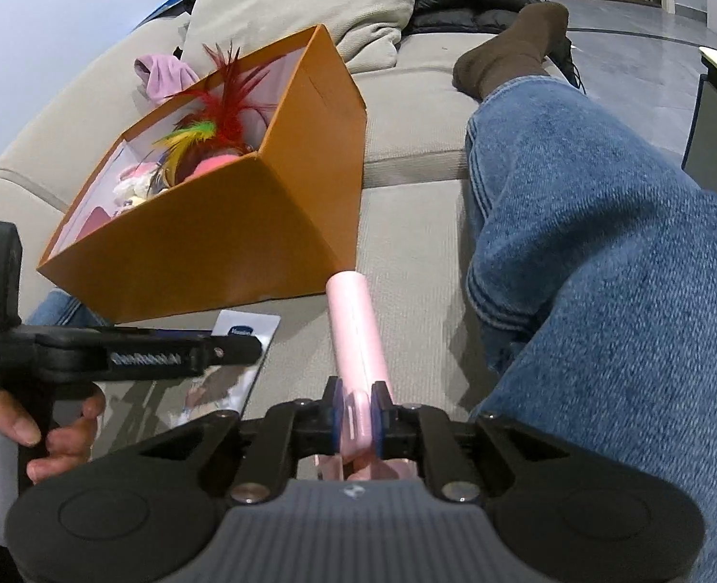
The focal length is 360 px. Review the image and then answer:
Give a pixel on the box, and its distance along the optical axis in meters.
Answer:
(228, 239), 0.198 meters

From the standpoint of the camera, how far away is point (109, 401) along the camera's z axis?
0.28m

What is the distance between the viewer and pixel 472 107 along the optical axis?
1.063ft

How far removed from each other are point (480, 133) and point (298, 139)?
0.386 ft

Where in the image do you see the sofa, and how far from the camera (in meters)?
[411,248], 0.253 meters

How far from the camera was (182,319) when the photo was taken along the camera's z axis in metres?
0.29

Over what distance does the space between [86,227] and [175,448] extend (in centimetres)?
31.7

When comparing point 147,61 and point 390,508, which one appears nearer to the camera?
point 390,508

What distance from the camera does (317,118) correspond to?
0.731 ft

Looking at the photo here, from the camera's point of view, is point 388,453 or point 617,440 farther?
point 388,453

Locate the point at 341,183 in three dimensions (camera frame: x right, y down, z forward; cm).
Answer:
(-1.2, -7.7, 24.9)

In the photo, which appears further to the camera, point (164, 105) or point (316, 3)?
point (316, 3)

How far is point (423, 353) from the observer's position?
0.683 ft

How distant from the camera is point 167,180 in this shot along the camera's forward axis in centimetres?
29.5

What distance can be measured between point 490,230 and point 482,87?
24.6cm

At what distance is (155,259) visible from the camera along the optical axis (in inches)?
8.64

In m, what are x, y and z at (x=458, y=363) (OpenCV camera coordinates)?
(0.057, 0.041, 0.197)

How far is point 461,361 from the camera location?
197 mm

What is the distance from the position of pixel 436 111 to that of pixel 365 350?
280mm
